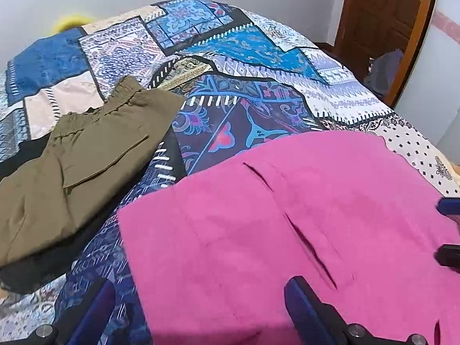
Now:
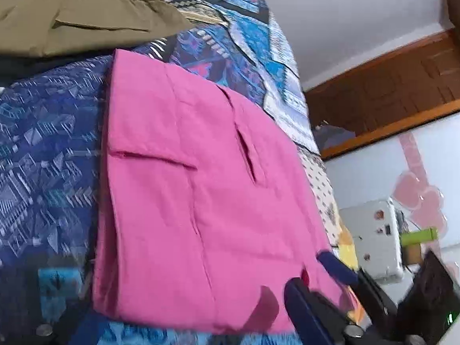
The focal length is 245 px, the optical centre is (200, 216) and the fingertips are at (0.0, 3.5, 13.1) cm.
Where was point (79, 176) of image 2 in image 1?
out of view
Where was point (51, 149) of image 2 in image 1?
out of view
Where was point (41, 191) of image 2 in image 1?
out of view
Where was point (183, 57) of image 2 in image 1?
[195, 143]
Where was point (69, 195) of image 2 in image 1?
out of view
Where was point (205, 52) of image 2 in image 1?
[213, 116]
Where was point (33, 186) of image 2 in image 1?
out of view
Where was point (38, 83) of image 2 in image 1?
[86, 266]
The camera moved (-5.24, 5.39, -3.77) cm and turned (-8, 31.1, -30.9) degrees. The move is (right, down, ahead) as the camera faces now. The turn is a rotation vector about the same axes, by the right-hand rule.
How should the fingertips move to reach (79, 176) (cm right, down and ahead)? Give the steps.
In image 1: out of view, so can't triangulate
Depth by eye ≈ 12.4 cm
Right of the camera ≈ -6.8 cm
Down from the camera ≈ -2.3 cm
From the fingertips = (right, down, depth) − fingertips = (-6.8, -2.3, 12.4) − (0.0, 3.5, 13.1) = (-6.8, -5.8, -0.7) cm
Between the fingers? no
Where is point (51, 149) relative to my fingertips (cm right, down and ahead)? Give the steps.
In image 1: out of view, so can't triangulate
Depth by eye ≈ 12.3 cm
Right of the camera ≈ -8.9 cm
Down from the camera ≈ -4.0 cm
From the fingertips = (right, down, depth) − fingertips = (-8.9, -4.0, 12.3) − (0.0, 3.5, 13.1) = (-8.9, -7.5, -0.8) cm
Between the fingers? no
